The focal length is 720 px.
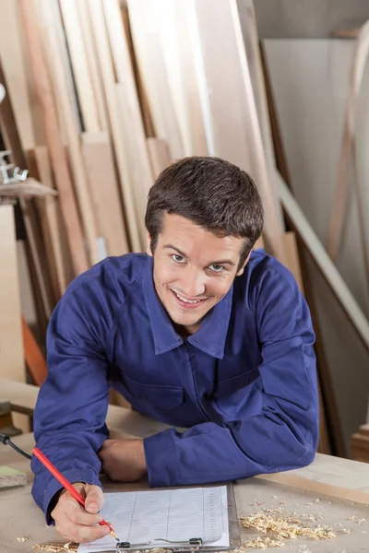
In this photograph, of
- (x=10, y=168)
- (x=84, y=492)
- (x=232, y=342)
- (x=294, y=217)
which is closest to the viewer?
(x=84, y=492)

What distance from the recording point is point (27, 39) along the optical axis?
3.35 metres

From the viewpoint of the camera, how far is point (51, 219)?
11.4 feet

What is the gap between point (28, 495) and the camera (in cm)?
167

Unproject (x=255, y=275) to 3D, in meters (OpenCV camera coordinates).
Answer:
(0.18, 0.00, 1.87)

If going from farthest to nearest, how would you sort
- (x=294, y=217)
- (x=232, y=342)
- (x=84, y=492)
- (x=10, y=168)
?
(x=294, y=217)
(x=10, y=168)
(x=232, y=342)
(x=84, y=492)

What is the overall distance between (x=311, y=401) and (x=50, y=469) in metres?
0.63

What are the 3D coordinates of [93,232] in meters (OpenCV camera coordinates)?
(-0.43, -0.21, 3.42)

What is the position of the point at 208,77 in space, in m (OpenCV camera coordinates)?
(0.11, -0.93, 3.40)

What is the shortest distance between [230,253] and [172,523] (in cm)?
58

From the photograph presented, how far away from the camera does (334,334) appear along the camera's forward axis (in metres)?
4.09

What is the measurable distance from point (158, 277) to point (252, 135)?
6.22ft

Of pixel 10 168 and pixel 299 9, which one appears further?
pixel 299 9

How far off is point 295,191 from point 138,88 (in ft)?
3.49

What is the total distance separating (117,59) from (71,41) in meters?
0.23

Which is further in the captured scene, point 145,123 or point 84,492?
point 145,123

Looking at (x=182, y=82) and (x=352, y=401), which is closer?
(x=182, y=82)

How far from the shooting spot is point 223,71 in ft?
11.1

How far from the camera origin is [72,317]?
1814mm

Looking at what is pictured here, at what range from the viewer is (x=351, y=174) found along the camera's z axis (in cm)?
400

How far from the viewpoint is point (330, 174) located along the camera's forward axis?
409 cm

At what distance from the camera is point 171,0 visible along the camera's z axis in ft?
11.3

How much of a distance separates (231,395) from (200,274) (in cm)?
53
